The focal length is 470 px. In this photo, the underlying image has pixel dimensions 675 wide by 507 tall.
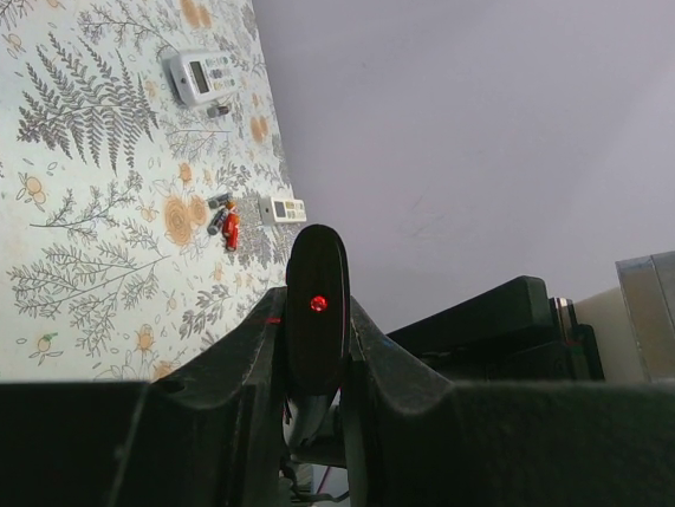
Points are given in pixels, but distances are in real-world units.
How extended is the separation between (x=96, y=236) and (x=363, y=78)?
577 mm

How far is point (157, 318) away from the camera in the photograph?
35.9cm

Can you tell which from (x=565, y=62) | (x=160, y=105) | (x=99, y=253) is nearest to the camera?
(x=99, y=253)

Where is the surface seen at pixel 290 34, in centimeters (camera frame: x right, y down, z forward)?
(-8.1, -37.3, 78.0)

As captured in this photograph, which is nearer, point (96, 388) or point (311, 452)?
point (96, 388)

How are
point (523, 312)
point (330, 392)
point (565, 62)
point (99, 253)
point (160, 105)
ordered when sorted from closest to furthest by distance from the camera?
point (330, 392) → point (523, 312) → point (99, 253) → point (160, 105) → point (565, 62)

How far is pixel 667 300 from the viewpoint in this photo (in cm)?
13.1

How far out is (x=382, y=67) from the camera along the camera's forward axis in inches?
29.92

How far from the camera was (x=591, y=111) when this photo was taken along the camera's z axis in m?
0.709

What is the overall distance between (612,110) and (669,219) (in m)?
0.186

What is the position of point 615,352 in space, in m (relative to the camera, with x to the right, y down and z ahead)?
(0.100, 0.036, 0.170)

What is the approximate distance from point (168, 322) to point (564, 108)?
65.7 cm

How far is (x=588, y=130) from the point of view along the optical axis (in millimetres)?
714

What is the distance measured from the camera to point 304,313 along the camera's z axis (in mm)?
103

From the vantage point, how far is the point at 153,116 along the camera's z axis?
40.0cm

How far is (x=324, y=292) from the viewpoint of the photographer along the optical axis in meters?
0.104

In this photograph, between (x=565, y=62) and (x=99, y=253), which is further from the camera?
(x=565, y=62)

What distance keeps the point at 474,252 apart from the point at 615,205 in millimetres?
220

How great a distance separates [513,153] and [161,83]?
0.546 metres

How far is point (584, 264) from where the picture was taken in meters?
0.749

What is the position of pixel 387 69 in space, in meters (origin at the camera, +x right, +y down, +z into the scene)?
(0.081, -0.303, 0.759)

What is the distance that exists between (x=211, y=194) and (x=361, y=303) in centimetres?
41.7

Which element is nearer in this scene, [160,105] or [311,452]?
[311,452]
